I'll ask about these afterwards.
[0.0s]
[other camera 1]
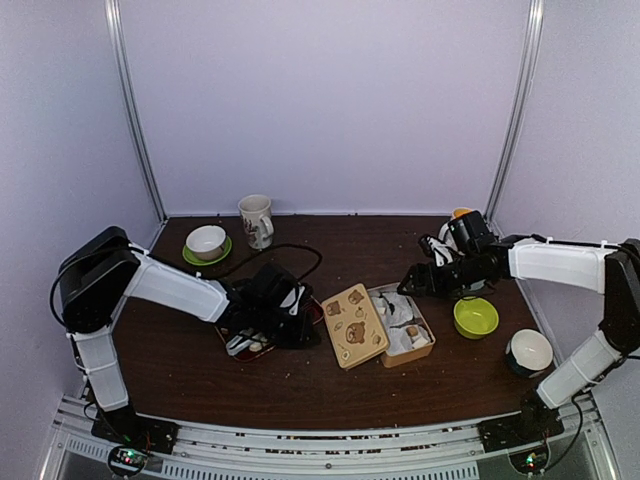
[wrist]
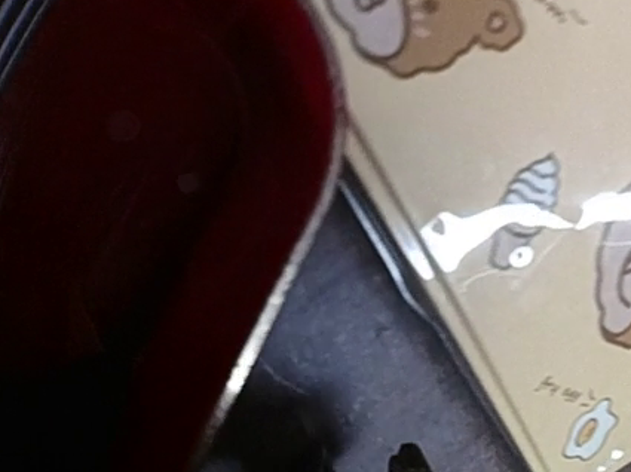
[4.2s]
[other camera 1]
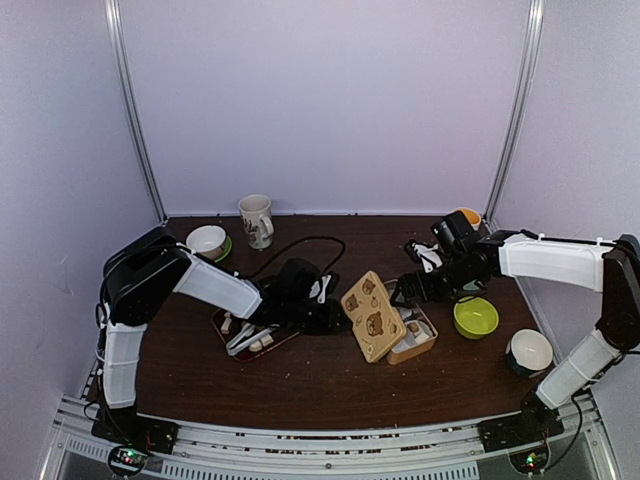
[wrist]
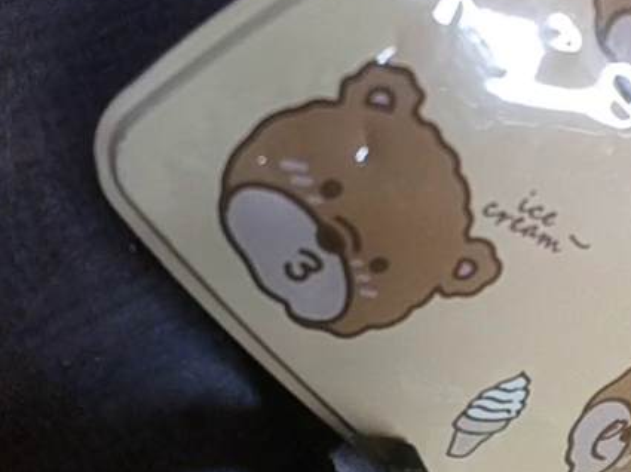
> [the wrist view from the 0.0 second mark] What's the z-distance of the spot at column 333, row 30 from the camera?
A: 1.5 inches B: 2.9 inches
B
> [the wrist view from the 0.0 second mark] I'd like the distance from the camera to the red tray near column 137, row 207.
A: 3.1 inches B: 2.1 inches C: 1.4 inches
A
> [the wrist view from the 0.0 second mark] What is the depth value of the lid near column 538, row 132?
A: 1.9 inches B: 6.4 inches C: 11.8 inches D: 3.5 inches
D
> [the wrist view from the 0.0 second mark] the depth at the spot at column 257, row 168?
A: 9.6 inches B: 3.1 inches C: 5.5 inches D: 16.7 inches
B
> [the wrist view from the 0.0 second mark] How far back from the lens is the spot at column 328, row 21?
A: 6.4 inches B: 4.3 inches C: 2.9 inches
C
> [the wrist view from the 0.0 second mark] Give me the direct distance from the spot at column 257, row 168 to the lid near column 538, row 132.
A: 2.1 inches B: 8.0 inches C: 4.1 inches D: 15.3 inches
A
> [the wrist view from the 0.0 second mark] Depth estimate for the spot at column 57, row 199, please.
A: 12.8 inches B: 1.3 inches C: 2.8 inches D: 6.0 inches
C
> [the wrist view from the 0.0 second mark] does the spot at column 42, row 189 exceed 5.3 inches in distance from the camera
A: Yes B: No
B
